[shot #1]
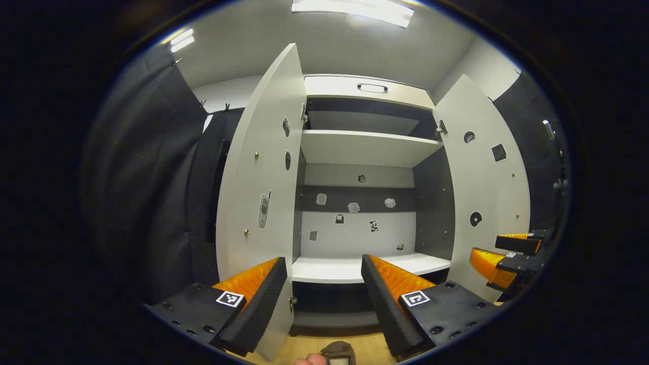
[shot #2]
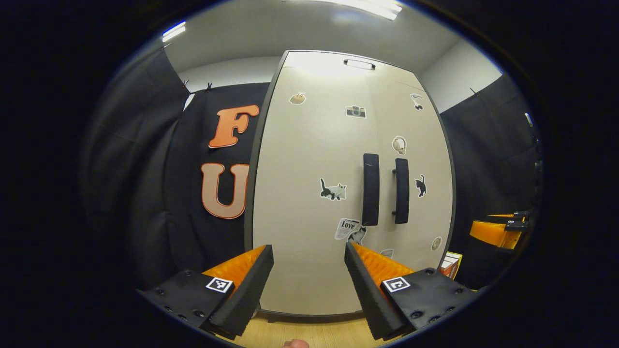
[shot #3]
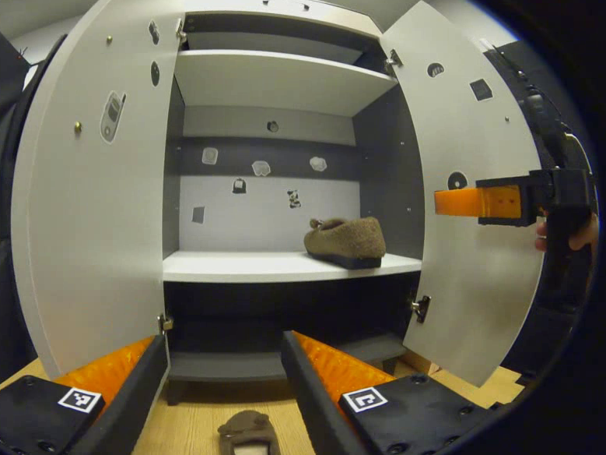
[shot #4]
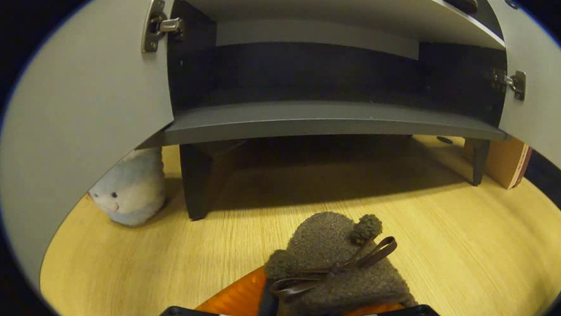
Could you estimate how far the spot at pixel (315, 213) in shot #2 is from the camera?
Approx. 0.289 m
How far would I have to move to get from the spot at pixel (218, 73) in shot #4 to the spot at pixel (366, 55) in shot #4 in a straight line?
Approx. 0.316 m
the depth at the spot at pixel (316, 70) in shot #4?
Approx. 0.383 m
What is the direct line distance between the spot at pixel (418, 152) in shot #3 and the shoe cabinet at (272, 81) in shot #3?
Approx. 0.395 m
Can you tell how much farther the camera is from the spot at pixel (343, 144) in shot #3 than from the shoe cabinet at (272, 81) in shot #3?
Approx. 0.257 m
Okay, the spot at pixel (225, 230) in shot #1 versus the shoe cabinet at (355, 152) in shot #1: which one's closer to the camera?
The spot at pixel (225, 230) in shot #1
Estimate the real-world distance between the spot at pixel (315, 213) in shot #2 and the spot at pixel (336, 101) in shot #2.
Approx. 0.316 m
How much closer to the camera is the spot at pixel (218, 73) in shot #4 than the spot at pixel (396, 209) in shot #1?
0.354 m
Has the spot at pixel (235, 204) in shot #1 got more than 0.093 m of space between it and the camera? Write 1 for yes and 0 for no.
1
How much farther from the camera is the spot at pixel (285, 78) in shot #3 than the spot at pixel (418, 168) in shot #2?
0.200 m
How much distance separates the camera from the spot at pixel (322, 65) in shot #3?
Approx. 0.451 m
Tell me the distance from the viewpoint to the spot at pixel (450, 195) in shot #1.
Approx. 0.434 m
